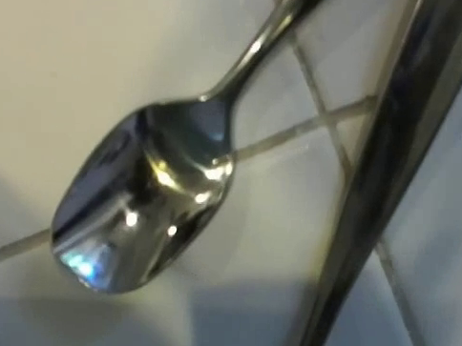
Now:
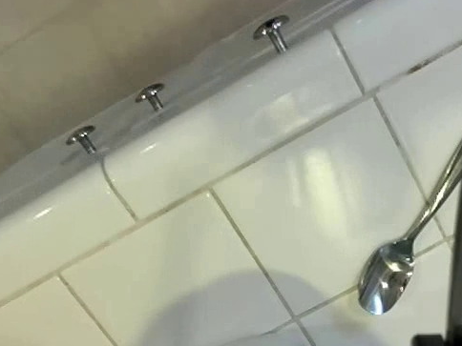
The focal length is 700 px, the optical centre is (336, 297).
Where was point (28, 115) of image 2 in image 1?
out of view
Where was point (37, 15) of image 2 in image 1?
out of view
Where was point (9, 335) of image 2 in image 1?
out of view
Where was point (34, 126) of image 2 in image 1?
out of view
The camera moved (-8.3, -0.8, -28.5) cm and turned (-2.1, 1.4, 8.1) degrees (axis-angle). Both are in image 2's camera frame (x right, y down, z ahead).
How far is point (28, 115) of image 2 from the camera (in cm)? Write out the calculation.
In image 1: out of view, so can't triangulate
Depth ≈ 130.0 cm
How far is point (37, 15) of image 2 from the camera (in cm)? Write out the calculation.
In image 1: out of view, so can't triangulate
Depth ≈ 122.8 cm
